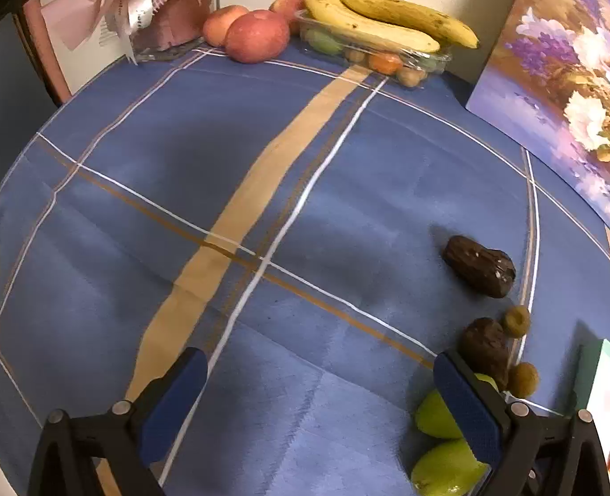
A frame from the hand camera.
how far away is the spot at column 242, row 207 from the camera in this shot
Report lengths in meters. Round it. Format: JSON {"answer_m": 0.18}
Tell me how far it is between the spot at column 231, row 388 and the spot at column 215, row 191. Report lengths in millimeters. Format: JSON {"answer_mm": 131}
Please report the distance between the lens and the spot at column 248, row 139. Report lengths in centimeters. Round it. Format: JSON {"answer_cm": 21}
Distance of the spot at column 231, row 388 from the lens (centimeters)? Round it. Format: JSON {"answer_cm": 13}
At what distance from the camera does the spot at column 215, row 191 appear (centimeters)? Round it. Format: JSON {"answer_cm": 19}
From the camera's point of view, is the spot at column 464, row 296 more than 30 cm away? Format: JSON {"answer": false}
